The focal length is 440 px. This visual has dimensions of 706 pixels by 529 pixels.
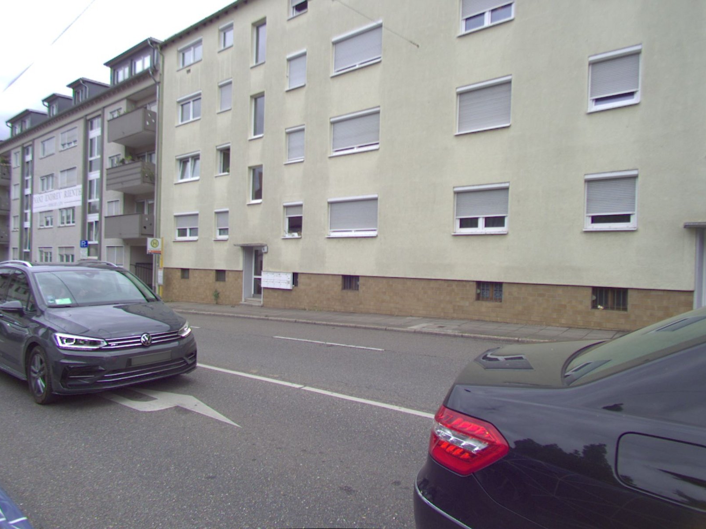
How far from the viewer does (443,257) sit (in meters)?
13.5

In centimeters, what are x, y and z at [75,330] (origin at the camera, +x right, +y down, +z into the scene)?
(-307, 71, 472)

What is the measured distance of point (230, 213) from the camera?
19.5 meters

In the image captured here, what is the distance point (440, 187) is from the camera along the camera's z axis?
13.6m

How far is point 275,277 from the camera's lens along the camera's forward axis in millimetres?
17651

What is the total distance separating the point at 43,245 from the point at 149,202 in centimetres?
1479

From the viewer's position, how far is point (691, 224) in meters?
9.80

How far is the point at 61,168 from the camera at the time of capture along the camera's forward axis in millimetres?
31534

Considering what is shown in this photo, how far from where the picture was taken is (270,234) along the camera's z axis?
59.0 ft

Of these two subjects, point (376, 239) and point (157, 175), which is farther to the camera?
point (157, 175)

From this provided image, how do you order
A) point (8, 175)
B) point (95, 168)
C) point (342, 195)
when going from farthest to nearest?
point (8, 175)
point (95, 168)
point (342, 195)

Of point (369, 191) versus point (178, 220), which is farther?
point (178, 220)

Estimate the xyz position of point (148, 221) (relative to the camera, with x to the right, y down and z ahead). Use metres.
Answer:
(-10.97, -2.26, 23.13)

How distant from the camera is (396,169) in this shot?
14.5 m

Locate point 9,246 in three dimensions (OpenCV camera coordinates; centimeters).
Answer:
(-3257, -163, 4020)

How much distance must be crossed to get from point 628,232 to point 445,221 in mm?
4620

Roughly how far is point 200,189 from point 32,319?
16.8m

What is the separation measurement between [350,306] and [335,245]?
2.21m

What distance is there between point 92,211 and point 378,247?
23543 millimetres

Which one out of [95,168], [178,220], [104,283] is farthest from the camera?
[95,168]

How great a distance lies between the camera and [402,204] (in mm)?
14342

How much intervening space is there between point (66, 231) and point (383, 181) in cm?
2675

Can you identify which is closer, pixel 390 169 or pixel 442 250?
pixel 442 250
